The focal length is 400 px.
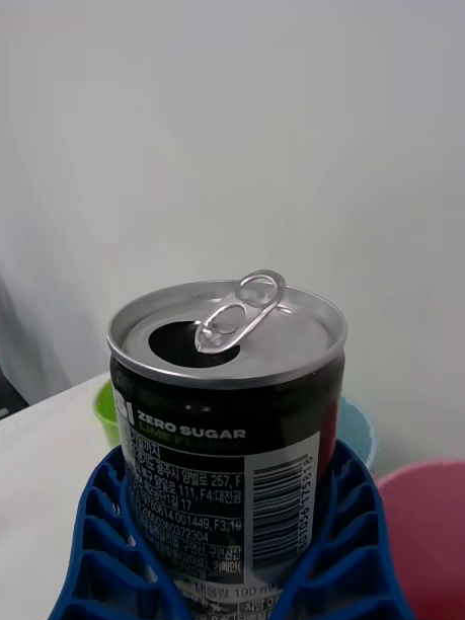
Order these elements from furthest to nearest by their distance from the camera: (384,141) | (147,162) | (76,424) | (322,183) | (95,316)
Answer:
(95,316) → (76,424) → (147,162) → (322,183) → (384,141)

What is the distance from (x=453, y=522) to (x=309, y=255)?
27.4 centimetres

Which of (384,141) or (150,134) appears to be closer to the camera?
(384,141)

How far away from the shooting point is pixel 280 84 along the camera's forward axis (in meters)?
0.397

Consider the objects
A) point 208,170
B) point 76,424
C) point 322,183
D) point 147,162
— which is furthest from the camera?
point 76,424

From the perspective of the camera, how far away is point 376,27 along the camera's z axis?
31.7cm

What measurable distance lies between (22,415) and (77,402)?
0.124 meters

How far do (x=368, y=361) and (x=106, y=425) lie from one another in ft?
0.933

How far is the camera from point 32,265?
1.180 meters

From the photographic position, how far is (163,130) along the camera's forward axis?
558 mm

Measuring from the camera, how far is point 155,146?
58.4cm

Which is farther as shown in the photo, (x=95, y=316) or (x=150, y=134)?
(x=95, y=316)

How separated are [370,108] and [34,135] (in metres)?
0.787

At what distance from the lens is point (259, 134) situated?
436mm

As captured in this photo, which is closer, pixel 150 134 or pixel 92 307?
pixel 150 134

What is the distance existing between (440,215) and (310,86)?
172 mm

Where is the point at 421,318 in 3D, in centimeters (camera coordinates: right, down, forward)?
(17.4, 0.8, 36.7)

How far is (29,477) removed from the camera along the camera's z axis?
2.246 ft

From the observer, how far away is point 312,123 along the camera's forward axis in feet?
1.265

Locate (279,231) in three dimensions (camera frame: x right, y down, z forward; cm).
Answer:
(5.4, -9.0, 46.1)

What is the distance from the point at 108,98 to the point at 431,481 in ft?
2.194

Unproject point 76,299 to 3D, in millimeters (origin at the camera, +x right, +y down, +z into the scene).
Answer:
(-405, -28, 1027)

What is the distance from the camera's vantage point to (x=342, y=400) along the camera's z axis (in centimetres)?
37.1
